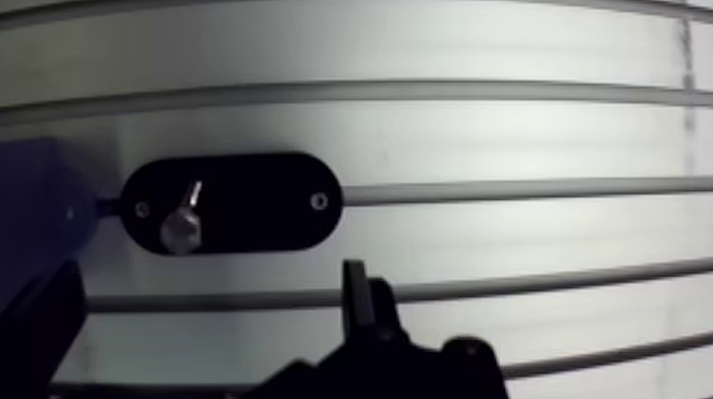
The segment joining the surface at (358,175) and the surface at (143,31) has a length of 125 mm.
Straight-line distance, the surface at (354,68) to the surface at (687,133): 195 mm.
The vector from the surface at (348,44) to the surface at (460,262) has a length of 120 mm.
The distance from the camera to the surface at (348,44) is 259 mm.
